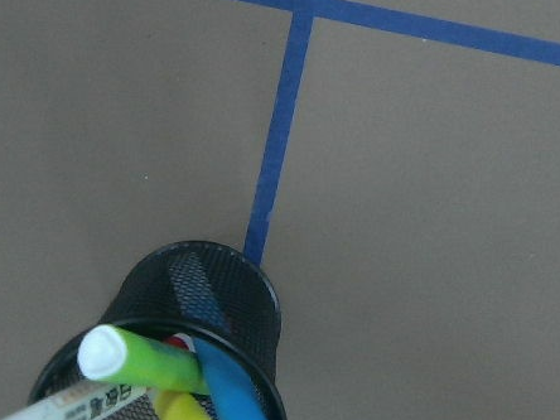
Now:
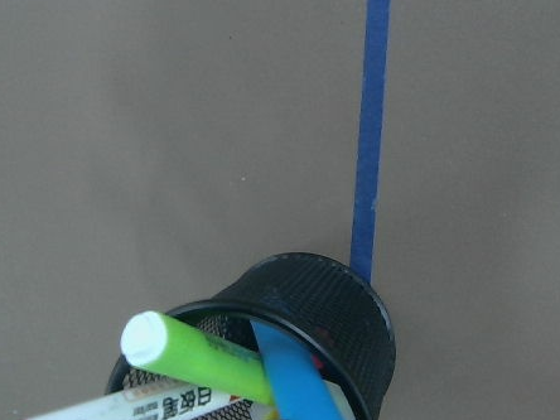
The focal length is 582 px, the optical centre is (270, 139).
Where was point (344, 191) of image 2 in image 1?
[245, 199]
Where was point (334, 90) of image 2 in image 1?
[248, 105]
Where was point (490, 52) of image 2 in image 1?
[389, 94]
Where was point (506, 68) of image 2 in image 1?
[400, 111]
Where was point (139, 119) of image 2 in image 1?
[39, 102]
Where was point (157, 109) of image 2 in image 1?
[61, 95]
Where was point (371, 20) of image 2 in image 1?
[291, 46]
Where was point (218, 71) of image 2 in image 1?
[133, 67]
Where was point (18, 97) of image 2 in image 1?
out of view
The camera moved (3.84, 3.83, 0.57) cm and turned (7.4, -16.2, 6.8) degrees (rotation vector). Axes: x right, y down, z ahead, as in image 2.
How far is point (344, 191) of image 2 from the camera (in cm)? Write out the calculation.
In image 1: (245, 199)
Lens distortion: small
Corrected for the turn = (245, 199) rotated by (-7.4, 16.2, -6.8) degrees = (426, 272)
Disparity in x = 426 - 344 = 82 px
Pixels from centre = 426 - 270 = 156 px
Depth = (focal length × move right - pixels from centre × move ahead) / disparity = (582 × 3.84 - 156 × 0.57) / 82 = (2234.88 - 88.92) / 82 = 2145.96 / 82 = 26.2 cm
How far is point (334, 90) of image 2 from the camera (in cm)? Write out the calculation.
In image 1: (248, 105)
Lens distortion: small
Corrected for the turn = (248, 105) rotated by (-7.4, 16.2, -6.8) degrees = (416, 174)
Disparity in y = 174 - 90 = 84 px
Pixels from centre = 174 - 139 = 35 px
Depth = (focal length × move down - pixels from centre × move ahead) / disparity = (582 × 3.83 - 35 × 0.57) / 84 = (2229.06 - 19.95) / 84 = 2209.11 / 84 = 26.3 cm
